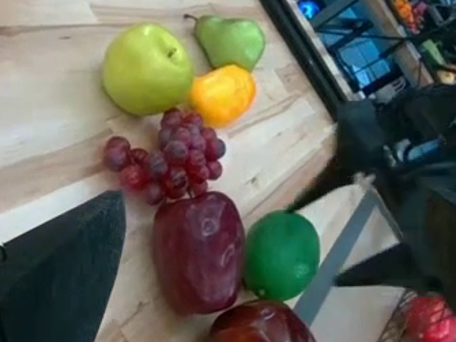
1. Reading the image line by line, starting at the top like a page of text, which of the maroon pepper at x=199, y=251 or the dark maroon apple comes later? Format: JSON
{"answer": "the dark maroon apple"}
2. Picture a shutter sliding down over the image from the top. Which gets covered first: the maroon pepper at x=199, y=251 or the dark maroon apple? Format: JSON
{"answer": "the maroon pepper"}
